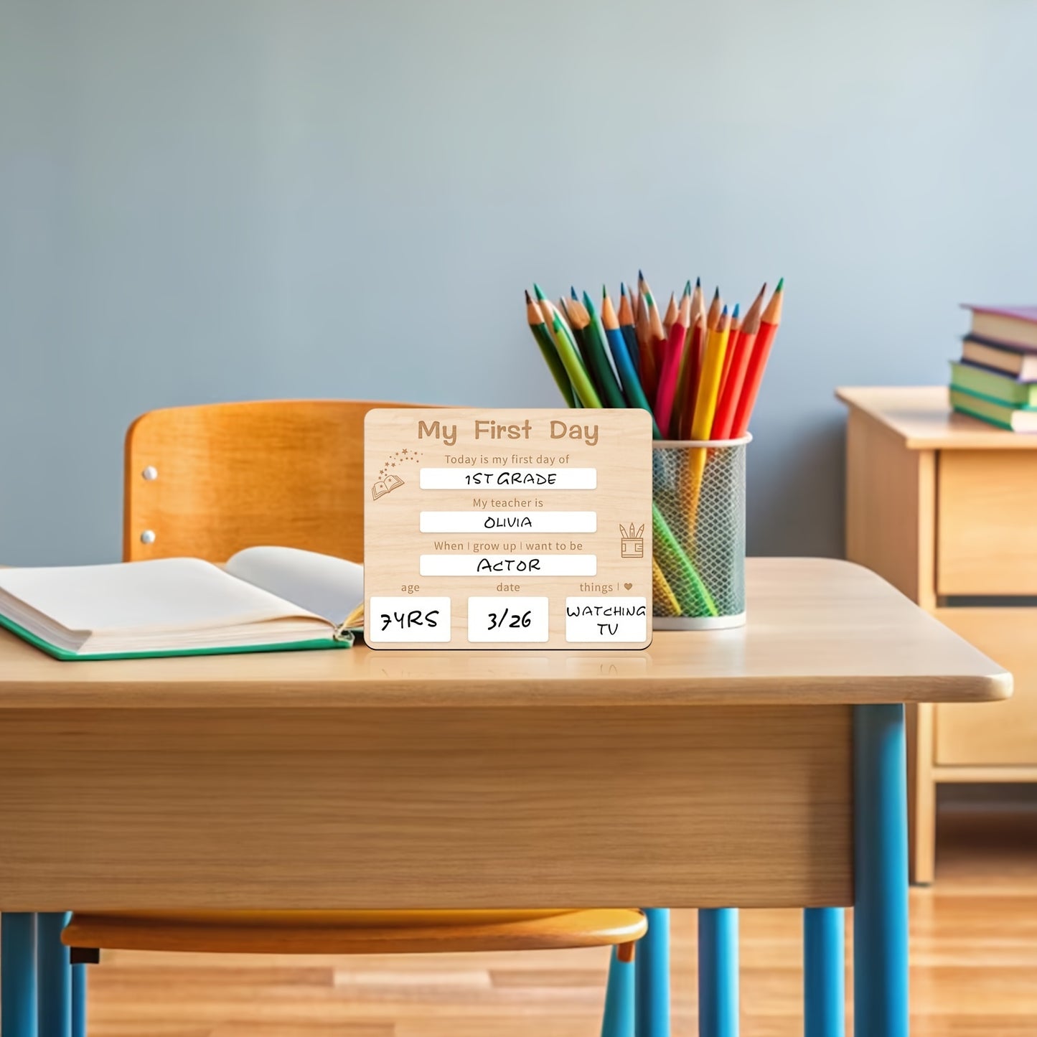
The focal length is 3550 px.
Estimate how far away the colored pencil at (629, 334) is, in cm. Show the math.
Edges: (625, 287), (636, 372)
True size across the view ≈ 4.5 cm
Size in the image = sqrt((636 - 625)^2 + (372 - 287)^2) = 86 px
Distance = focal length * true size / size in the image = 3550 * 4.5 / 86 = 185.8 cm
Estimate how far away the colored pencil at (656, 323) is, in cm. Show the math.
Edges: (644, 283), (659, 374)
True size across the view ≈ 4.8 cm
Size in the image = sqrt((659 - 644)^2 + (374 - 283)^2) = 92 px
Distance = focal length * true size / size in the image = 3550 * 4.8 / 92 = 185.2 cm
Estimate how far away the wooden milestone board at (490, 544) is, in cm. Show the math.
Edges: (363, 528), (652, 528)
True size across the view ≈ 14.7 cm
Size in the image = 652 - 363 = 289 px
Distance = focal length * true size / size in the image = 3550 * 14.7 / 289 = 180.6 cm
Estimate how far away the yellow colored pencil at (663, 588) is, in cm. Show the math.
Edges: (652, 559), (680, 615)
True size across the view ≈ 3.3 cm
Size in the image = sqrt((680 - 652)^2 + (615 - 559)^2) = 63 px
Distance = focal length * true size / size in the image = 3550 * 3.3 / 63 = 186.0 cm
